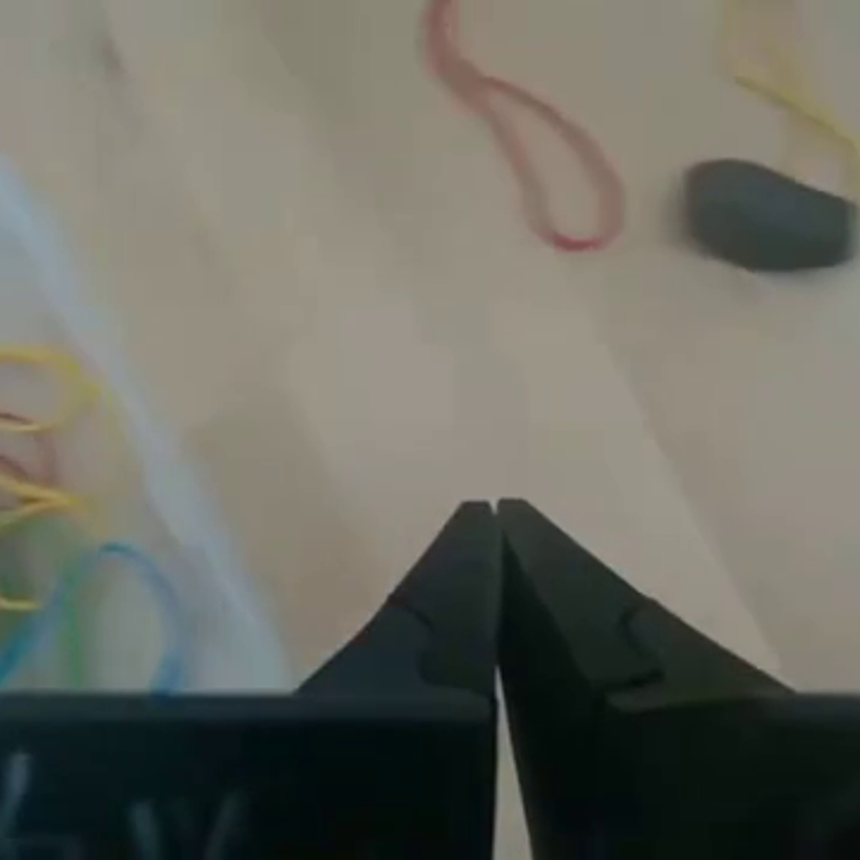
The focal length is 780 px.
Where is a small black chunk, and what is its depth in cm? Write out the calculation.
Position in the image: (765, 223)
Opposite edges: (685, 189), (851, 256)
Size in the image = √((851 − 685)² + (256 − 189)²) = 179 px
Actual size ≈ 5.5 cm
Distance = focal length × actual size ÷ size in the image = 780 × 5.5 ÷ 179 = 24.0 cm
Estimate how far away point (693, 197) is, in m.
0.230
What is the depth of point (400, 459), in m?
0.235
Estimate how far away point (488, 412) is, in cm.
23.7
